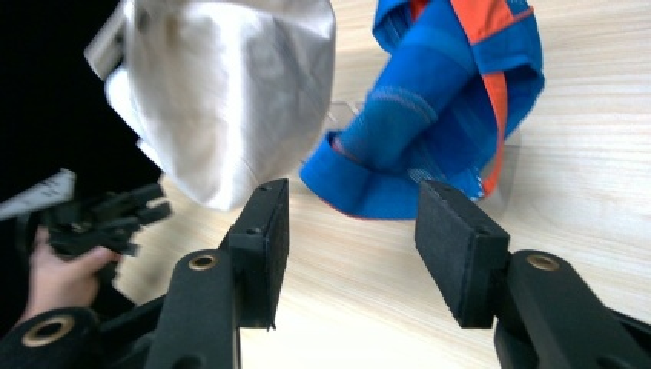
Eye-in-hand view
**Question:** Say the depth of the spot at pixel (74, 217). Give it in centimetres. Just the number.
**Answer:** 39.4

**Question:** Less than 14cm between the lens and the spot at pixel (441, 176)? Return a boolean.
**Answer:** false

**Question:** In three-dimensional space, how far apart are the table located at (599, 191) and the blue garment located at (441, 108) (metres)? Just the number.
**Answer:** 0.157

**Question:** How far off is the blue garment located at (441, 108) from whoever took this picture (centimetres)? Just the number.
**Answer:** 19.8

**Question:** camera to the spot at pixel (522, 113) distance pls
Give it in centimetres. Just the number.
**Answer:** 21.2

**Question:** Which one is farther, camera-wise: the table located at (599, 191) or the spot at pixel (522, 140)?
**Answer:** spot at pixel (522, 140)

